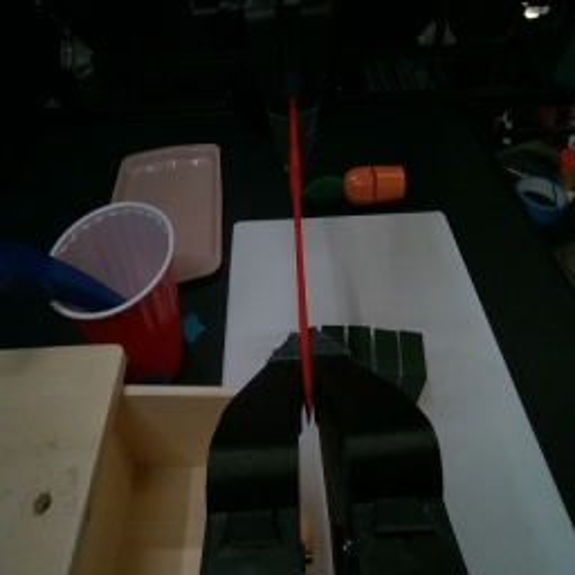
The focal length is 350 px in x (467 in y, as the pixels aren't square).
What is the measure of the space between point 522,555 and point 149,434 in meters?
0.250

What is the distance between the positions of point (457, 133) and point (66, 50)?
69.4cm

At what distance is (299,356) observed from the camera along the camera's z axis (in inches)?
4.40

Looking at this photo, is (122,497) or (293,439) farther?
(122,497)

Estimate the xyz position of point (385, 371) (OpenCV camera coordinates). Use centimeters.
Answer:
(7.2, 4.7, 25.9)

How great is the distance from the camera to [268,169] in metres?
0.492

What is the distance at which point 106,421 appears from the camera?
0.634 ft

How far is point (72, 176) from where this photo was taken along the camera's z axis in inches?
20.09

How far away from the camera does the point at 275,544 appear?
68 mm

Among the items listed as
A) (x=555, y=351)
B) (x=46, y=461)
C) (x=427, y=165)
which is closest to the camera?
(x=46, y=461)

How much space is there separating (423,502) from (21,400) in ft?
0.741

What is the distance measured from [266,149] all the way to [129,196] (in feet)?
0.664

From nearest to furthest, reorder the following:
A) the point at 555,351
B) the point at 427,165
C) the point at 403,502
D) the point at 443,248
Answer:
the point at 403,502 < the point at 555,351 < the point at 443,248 < the point at 427,165

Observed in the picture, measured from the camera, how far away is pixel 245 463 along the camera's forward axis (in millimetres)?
72

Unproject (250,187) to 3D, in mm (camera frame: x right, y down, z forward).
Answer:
(-52, -103, 468)

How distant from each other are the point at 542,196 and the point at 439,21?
1.102 feet

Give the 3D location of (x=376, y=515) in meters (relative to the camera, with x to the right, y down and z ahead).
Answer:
(0.018, 0.035, 0.071)

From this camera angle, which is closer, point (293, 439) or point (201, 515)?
point (293, 439)

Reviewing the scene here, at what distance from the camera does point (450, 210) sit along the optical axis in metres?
0.423

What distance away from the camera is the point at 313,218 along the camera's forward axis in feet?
1.382

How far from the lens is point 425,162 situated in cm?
48.7

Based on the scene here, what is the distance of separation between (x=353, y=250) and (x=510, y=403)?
7.21 inches

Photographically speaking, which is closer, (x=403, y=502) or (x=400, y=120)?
(x=403, y=502)
